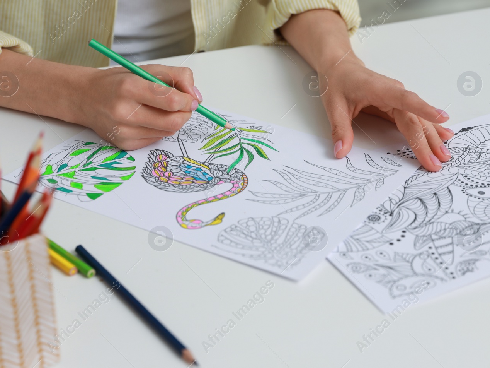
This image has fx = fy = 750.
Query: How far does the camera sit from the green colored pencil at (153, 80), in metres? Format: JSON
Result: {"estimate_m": 0.767}
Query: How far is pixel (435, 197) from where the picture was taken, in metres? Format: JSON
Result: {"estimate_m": 0.696}
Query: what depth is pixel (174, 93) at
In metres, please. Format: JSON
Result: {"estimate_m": 0.755}
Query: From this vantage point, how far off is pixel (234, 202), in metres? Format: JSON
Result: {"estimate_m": 0.692}
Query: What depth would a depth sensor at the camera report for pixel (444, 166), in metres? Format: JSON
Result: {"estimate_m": 0.753}
